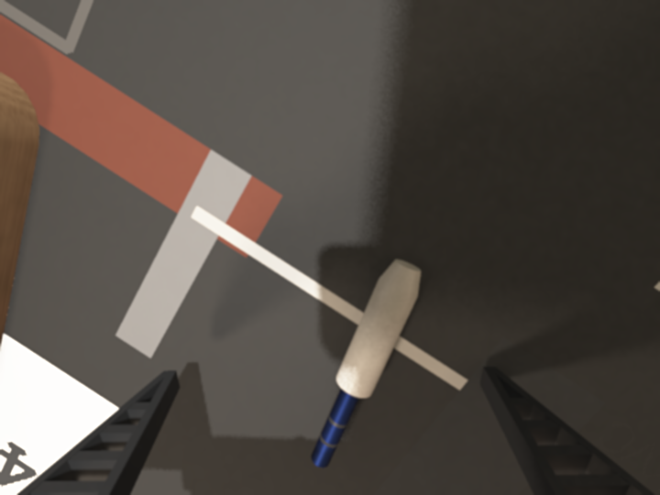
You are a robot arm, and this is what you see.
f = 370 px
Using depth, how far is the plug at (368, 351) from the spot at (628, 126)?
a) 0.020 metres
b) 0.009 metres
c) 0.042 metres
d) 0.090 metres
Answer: d
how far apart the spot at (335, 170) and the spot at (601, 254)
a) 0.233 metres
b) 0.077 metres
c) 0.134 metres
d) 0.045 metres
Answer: b
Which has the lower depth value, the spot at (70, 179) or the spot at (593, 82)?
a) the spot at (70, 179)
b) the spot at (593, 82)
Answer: b
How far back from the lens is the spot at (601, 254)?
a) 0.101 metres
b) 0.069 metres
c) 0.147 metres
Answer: a
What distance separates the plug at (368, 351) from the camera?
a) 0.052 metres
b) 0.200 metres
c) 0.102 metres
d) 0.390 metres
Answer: c
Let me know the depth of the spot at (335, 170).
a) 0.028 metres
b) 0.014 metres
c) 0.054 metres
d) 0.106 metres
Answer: d
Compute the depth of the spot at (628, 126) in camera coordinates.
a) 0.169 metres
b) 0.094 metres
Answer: b
